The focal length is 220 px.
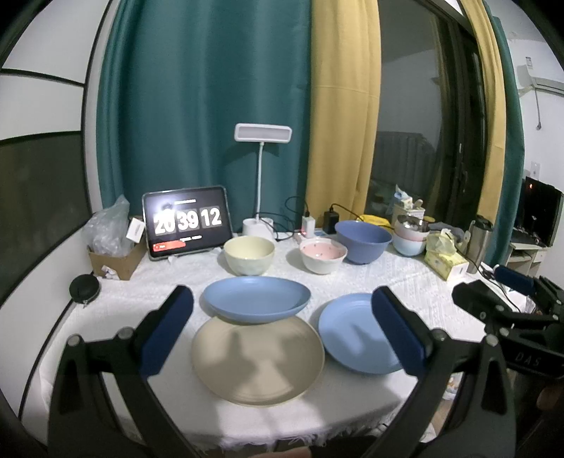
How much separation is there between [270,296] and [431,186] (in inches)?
57.34

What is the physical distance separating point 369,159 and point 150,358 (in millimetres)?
732

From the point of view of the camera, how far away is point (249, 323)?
0.349 meters

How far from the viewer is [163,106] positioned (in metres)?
0.480

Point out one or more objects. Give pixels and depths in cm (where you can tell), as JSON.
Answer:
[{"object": "beige plate", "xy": [257, 363], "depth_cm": 27.4}, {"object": "deep blue plate", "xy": [256, 298], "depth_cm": 41.9}, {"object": "yellow bowl", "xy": [249, 254]}, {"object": "counter", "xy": [405, 282], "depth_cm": 47.2}]

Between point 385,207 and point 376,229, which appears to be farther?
point 385,207

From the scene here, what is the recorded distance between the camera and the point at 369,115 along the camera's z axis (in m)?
0.573

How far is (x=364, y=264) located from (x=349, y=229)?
11.7 cm

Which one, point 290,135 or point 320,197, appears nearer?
point 290,135

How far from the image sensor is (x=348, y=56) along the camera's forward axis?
0.460 meters

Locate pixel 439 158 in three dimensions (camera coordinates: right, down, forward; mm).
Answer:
(1100, -478, 1147)

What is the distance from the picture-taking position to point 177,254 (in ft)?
1.730

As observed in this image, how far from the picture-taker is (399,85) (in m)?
0.961

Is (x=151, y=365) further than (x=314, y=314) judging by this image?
No

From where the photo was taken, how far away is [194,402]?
19.6 cm

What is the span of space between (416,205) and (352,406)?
0.716 meters

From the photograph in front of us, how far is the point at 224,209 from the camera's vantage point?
0.614 metres

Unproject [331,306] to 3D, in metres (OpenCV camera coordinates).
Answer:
(0.094, 0.145, 0.375)
